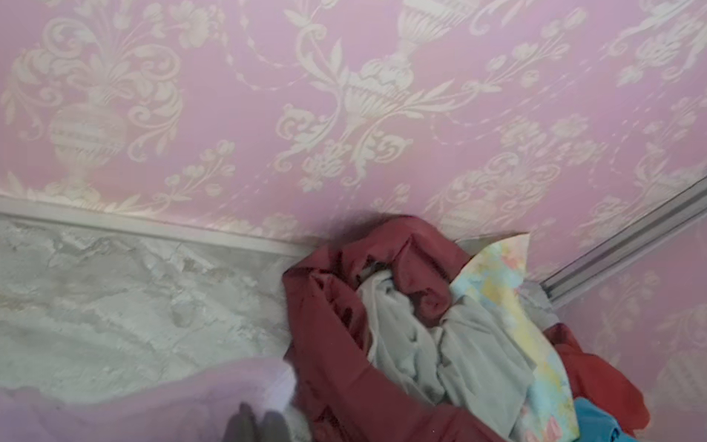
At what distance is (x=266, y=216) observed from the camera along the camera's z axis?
68.5cm

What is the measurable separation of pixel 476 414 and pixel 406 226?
0.709 ft

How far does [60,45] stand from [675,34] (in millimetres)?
648

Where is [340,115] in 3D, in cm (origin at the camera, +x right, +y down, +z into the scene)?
(-1.9, -11.5, 57.0)

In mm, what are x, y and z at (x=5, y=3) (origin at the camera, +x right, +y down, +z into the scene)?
(-297, -173, 363)

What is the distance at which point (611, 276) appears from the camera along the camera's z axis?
39.43 inches

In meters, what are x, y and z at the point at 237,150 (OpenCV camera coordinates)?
(-0.140, -0.079, 0.574)

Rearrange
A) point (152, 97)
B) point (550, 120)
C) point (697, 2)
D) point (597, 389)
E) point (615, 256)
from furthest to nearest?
1. point (615, 256)
2. point (597, 389)
3. point (550, 120)
4. point (697, 2)
5. point (152, 97)

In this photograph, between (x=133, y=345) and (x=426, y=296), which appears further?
(x=426, y=296)

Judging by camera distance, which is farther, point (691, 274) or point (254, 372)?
point (691, 274)

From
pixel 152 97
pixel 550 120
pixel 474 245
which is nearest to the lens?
pixel 152 97

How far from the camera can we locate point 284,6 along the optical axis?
1.447ft

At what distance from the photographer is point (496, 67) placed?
574 millimetres

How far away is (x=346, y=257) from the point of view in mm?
693

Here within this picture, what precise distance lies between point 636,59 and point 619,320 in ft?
1.662

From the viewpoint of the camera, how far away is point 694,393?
89.8 centimetres

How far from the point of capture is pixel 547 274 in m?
1.043

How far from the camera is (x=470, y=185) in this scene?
2.445ft

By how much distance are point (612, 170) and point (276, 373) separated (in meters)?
0.780

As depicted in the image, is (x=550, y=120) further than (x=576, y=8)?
Yes

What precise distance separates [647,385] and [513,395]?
39.2 cm

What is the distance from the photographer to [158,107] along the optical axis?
494 mm

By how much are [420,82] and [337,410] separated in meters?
0.342
